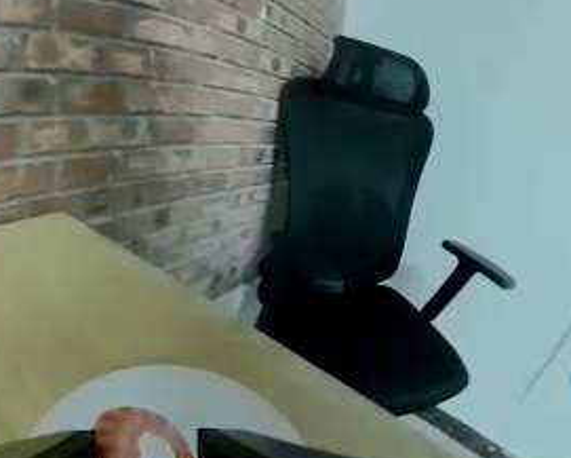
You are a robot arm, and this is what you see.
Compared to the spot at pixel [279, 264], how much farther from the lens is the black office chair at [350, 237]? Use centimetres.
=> 37.5
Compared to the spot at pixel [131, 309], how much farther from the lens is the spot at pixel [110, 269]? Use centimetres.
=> 4.9
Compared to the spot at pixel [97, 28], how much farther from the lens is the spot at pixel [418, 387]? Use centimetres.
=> 34.9
